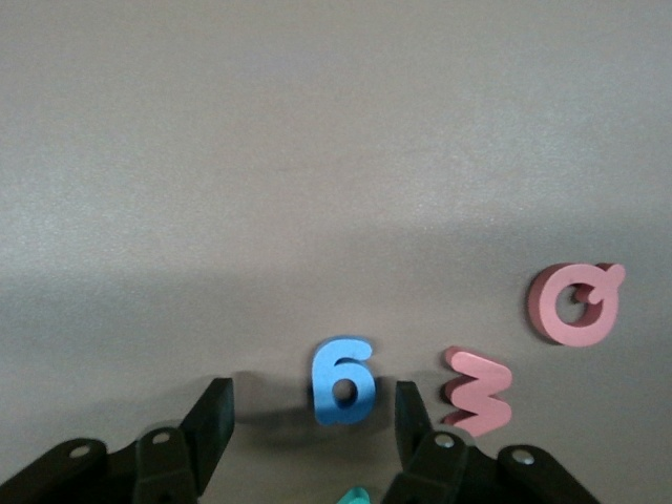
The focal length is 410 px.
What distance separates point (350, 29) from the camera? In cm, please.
Point (350, 29) is at a depth of 15.6 cm.
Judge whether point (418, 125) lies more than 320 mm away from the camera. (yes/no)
no
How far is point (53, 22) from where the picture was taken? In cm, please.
Point (53, 22) lies at roughly 15.1 cm from the camera.
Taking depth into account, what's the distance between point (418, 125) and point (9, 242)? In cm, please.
Point (9, 242) lies at a distance from point (418, 125) of about 16.3 cm.
